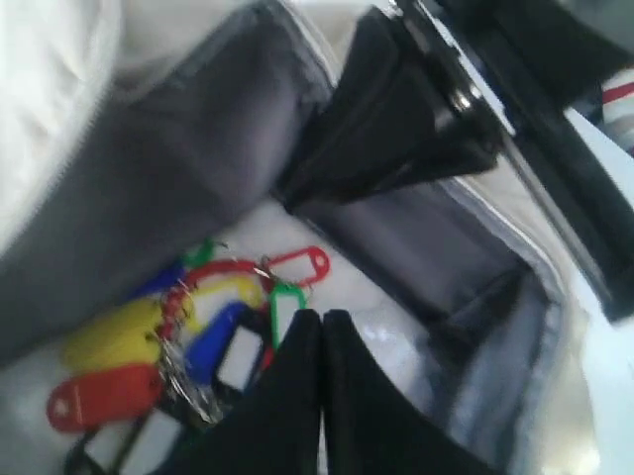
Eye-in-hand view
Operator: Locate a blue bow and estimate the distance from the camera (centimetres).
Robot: No blue bow in view, so I can't say.
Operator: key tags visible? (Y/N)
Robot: Y.
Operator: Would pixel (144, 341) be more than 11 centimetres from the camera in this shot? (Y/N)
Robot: Y.
